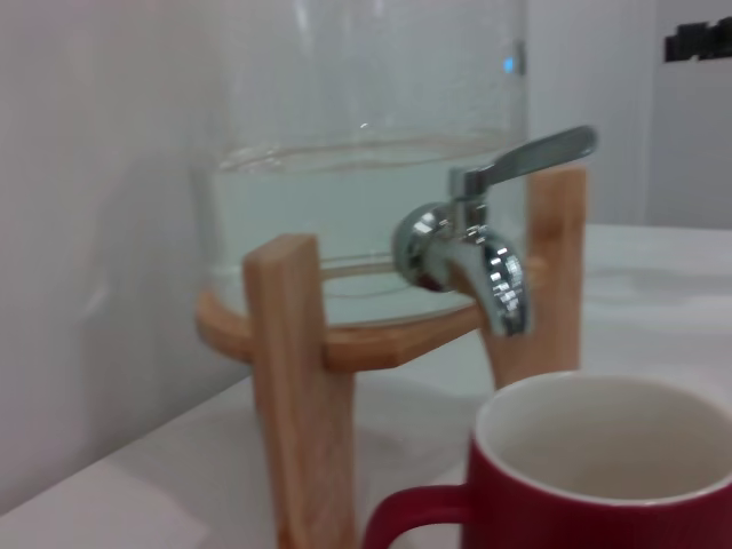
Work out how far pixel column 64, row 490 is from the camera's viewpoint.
35.6 cm
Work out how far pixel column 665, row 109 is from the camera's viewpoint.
108.6 cm
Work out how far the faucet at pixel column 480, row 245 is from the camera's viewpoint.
22.6 cm
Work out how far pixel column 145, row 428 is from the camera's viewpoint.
41.6 cm
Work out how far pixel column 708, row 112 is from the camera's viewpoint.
105.3 cm
